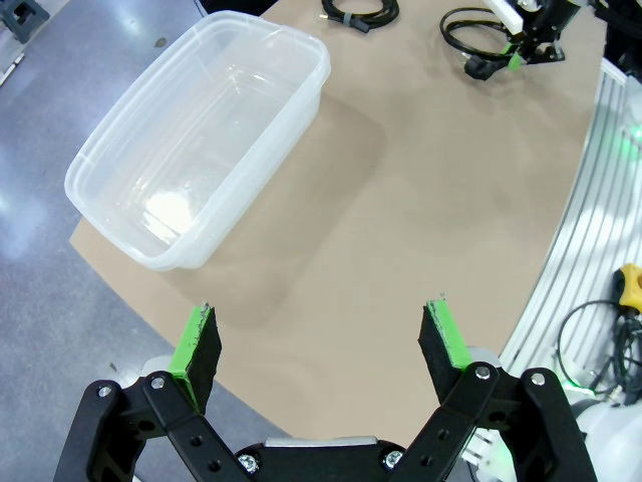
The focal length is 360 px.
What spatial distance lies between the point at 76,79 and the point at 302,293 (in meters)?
2.198

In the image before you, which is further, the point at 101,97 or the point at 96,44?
the point at 96,44

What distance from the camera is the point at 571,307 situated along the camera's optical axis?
55.2cm

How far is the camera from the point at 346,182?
1.548 ft

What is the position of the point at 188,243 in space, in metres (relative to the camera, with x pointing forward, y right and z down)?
(0.347, -0.132, -0.003)

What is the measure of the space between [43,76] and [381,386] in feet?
8.804

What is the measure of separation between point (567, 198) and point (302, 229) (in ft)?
1.289

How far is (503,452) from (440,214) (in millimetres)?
414

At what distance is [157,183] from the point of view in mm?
467

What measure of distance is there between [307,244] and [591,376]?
577 mm

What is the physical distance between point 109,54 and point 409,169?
2137 millimetres

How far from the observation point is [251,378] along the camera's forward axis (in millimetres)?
416

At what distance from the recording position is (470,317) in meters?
0.420

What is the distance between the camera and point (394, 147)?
18.95 inches

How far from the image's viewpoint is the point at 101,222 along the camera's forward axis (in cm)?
35.5

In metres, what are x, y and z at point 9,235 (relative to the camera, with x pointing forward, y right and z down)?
(1.479, -1.716, -0.062)

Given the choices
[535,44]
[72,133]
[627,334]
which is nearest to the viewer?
[535,44]

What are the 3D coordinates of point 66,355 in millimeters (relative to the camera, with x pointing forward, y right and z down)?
(1325, -1159, 499)

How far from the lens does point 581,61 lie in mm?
517

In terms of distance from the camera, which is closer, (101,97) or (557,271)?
(557,271)

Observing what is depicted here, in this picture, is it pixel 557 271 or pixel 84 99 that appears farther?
pixel 84 99

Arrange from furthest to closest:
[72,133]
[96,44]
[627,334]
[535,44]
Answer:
[96,44], [72,133], [627,334], [535,44]

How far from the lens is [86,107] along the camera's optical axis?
1629mm
